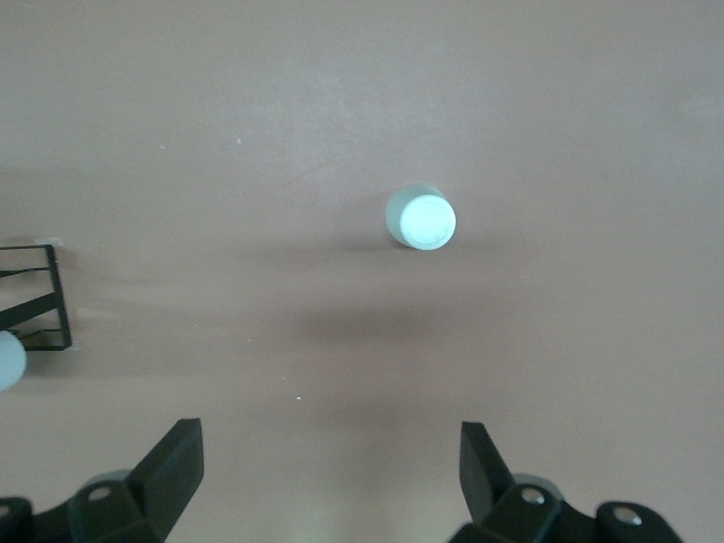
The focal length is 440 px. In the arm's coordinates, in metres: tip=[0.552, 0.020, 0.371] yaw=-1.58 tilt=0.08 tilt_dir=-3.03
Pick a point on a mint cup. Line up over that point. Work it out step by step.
Mint cup: at (421, 217)
Where the gripper would land: (349, 263)
Error right in the image ≈ 0.073 m
Error up in the image ≈ 0.060 m
Image right, in the arm's axes = (cos(yaw), sin(yaw)) = (cos(-1.58), sin(-1.58)) = (-0.009, -1.000)
Image up, in the arm's axes = (-sin(yaw), cos(yaw)) = (1.000, -0.009)
Move = error right × image right + error up × image up = 0.073 × (-0.009, -1.000) + 0.060 × (1.000, -0.009) = (0.059, -0.074) m
Target = tip + move = (0.552, 0.020) + (0.059, -0.074) = (0.611, -0.054) m
Length of the move = √(0.059² + (-0.074)²) = 0.095 m
Lined up before moving (within 0.02 m)? 0.095 ≥ 0.02, so no
